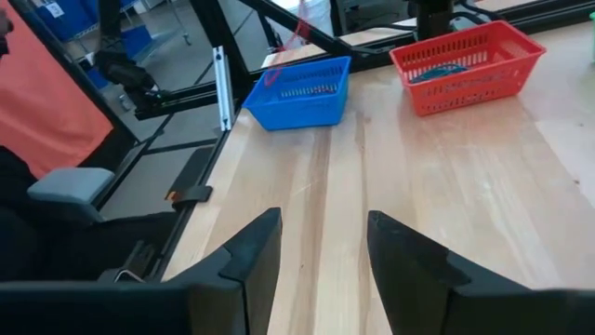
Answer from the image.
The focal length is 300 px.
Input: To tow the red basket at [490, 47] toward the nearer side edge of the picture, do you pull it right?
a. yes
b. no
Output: a
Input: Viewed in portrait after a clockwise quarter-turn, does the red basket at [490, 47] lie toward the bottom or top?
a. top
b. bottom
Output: b
